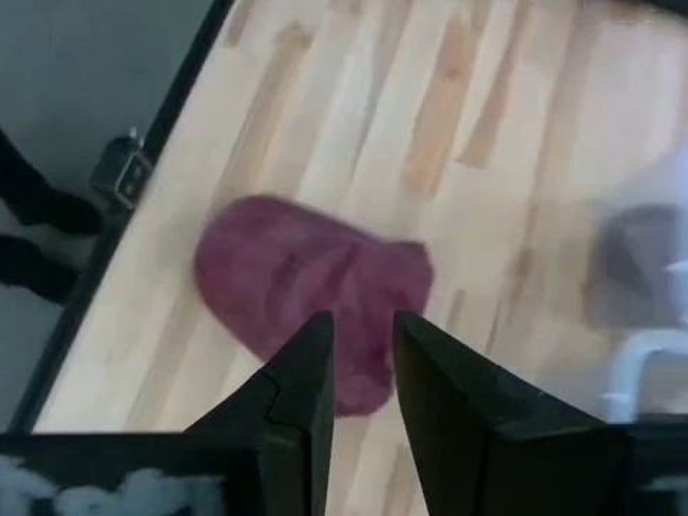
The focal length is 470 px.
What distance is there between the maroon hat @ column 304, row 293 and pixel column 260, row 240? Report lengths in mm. 61
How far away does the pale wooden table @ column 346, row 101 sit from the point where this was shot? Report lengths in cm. 49.8
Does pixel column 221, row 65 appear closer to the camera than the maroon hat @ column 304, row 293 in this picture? no
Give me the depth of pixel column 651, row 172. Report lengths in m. 0.514
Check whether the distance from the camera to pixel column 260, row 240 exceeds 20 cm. yes
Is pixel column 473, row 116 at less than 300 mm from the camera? no
